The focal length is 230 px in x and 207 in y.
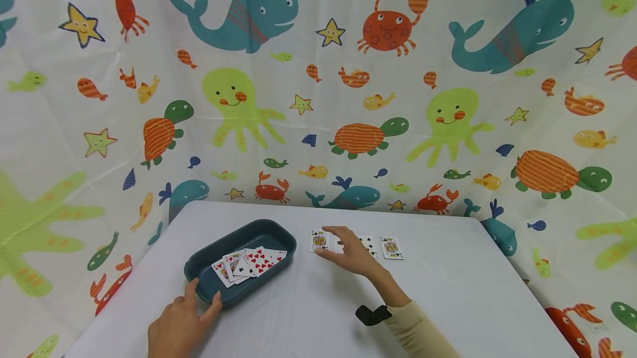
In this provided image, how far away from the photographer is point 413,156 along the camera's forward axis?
28.73 inches

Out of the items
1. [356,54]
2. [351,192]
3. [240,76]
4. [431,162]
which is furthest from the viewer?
[351,192]

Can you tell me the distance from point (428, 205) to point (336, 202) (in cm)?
34.2

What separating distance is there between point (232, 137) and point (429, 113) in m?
0.58

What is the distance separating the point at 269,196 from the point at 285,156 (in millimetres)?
218

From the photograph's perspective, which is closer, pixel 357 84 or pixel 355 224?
pixel 357 84

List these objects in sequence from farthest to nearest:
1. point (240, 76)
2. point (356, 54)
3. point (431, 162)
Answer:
point (431, 162) > point (240, 76) > point (356, 54)

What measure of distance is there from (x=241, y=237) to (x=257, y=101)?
424 millimetres

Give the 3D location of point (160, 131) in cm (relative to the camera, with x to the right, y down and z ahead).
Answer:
(-43.8, -14.4, 62.6)

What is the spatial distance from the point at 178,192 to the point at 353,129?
0.60 meters

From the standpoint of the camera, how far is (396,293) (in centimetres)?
42.6

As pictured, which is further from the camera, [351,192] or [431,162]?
[351,192]

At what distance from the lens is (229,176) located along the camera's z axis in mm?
811

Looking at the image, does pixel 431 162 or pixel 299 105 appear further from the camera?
pixel 431 162

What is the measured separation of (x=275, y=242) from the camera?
65.9 cm

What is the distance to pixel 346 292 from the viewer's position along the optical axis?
1.838 ft

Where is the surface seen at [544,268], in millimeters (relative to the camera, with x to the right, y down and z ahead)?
(561, 250, 594)

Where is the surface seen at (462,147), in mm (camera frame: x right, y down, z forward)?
(424, -109, 715)

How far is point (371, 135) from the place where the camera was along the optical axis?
69.5cm

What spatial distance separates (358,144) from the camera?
2.342 ft

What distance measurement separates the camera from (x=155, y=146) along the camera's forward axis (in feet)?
2.04

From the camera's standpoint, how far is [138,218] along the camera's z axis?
580 mm

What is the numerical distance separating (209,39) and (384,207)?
2.560 feet
